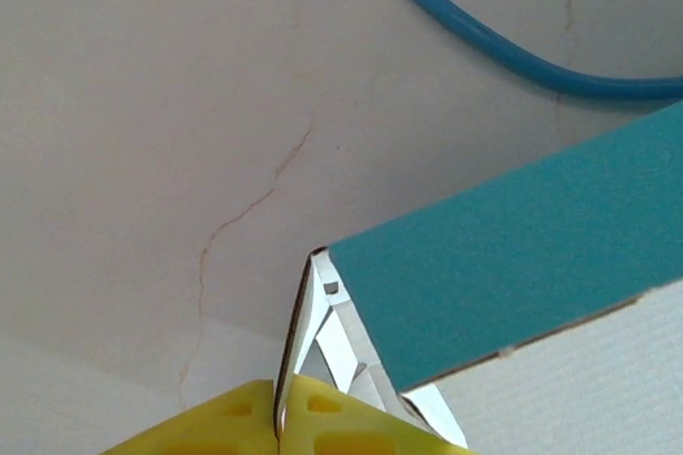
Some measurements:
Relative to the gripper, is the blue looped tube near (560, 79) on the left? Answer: no
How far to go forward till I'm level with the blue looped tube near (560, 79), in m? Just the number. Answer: 0.143
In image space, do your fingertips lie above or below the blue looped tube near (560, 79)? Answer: below
